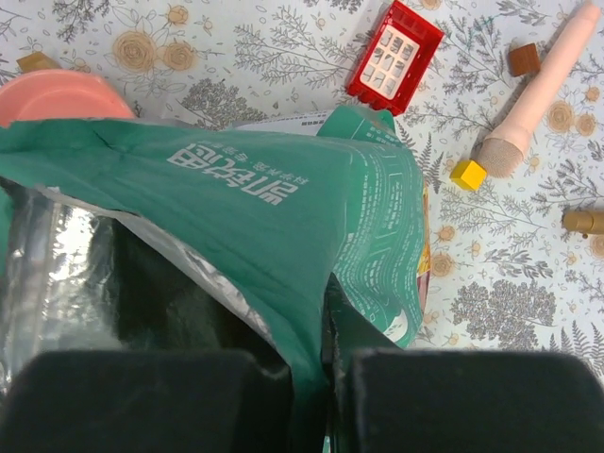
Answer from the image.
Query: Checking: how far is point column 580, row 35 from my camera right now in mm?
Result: Looks like 461 mm.
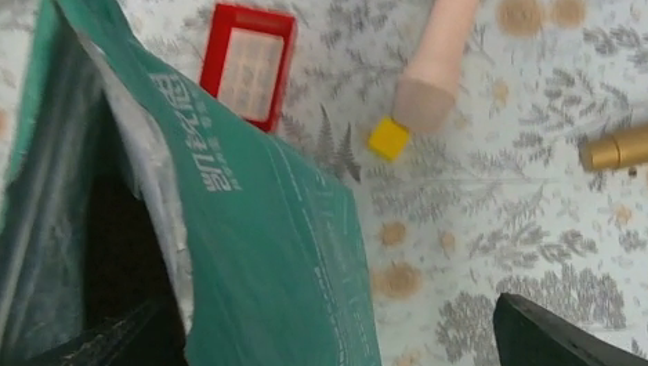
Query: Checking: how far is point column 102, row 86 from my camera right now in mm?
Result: Looks like 139 mm.
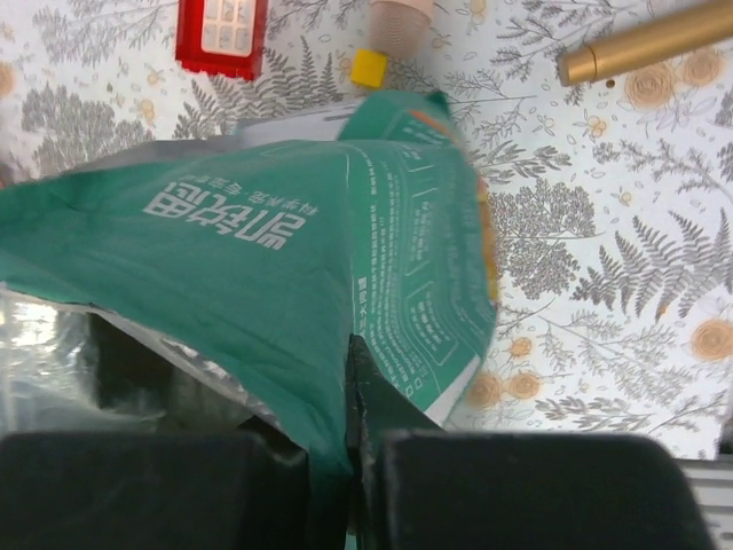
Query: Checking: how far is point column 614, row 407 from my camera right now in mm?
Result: Looks like 483 mm.
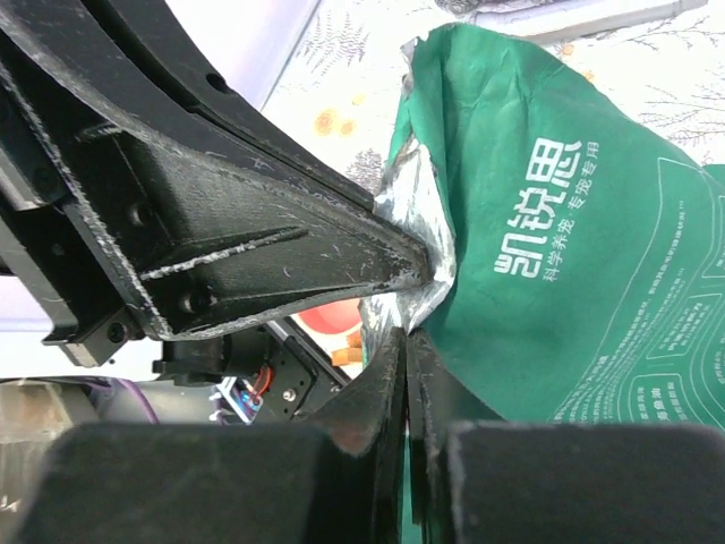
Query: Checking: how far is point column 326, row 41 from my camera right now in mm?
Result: Looks like 671 mm.
